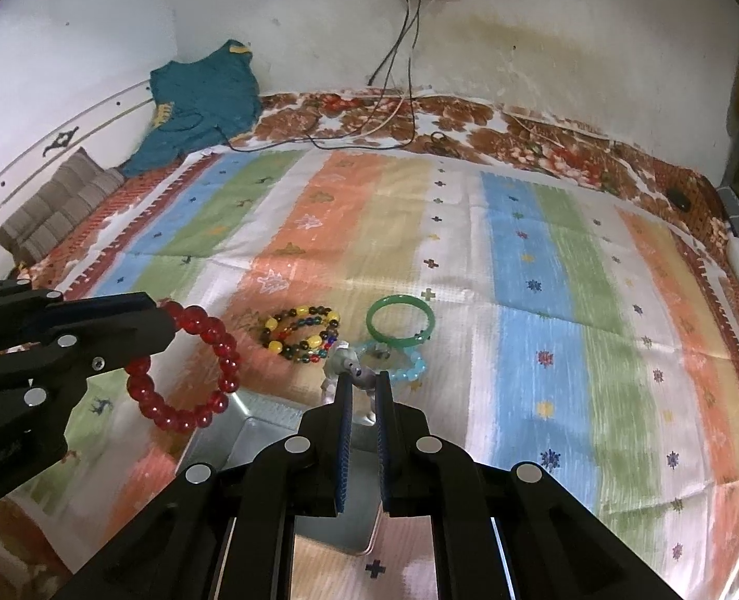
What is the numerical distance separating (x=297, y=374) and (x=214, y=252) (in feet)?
0.80

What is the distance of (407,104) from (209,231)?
2.255 feet

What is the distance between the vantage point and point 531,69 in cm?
66.7

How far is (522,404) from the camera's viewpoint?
0.907 ft

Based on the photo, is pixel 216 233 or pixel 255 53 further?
pixel 255 53

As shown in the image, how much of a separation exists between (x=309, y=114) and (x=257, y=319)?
2.378 feet

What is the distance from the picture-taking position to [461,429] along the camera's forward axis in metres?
0.26

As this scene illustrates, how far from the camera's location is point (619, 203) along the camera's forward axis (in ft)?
1.88

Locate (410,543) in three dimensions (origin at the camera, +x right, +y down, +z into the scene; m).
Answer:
(0.031, 0.184, 0.191)

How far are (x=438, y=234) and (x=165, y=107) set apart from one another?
0.99m

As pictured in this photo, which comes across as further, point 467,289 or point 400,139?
point 400,139

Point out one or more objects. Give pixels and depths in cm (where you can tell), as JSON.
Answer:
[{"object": "bed", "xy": [552, 259], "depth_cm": 42.2}, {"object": "shiny metal tin", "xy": [265, 426], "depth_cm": 25.6}, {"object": "red bead bracelet", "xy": [185, 366]}]

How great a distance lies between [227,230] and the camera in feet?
1.52

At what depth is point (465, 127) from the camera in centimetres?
73.6

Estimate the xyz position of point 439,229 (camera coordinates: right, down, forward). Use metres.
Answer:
(0.104, -0.105, 0.461)

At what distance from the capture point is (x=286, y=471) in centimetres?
6.6

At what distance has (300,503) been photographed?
63 millimetres

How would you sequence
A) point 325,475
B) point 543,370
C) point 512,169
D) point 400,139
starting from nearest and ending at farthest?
1. point 325,475
2. point 543,370
3. point 512,169
4. point 400,139
